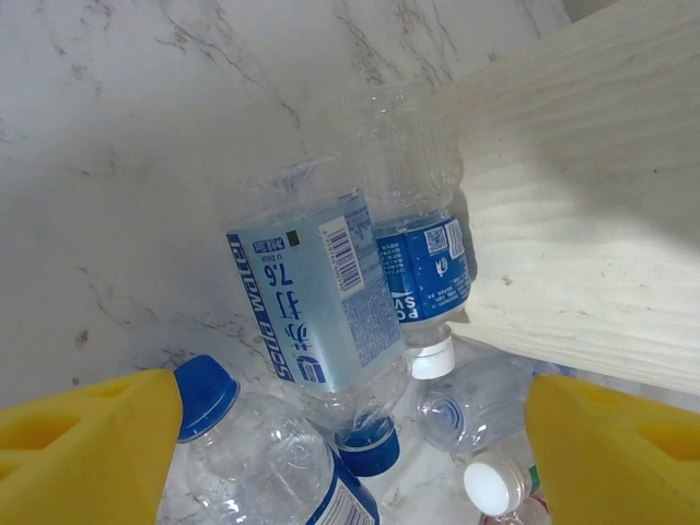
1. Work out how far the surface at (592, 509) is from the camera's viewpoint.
I'd estimate 7.1 centimeters.
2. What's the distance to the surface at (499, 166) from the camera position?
About 22.9 centimeters.
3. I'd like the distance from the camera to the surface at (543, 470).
I'd estimate 8.9 centimeters.
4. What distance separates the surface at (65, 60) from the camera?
16.4 centimeters.
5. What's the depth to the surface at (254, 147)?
It's about 21.8 centimeters away.
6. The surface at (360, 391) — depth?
About 19.0 centimeters.
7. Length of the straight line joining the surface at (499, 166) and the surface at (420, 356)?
My estimate is 11.2 centimeters.
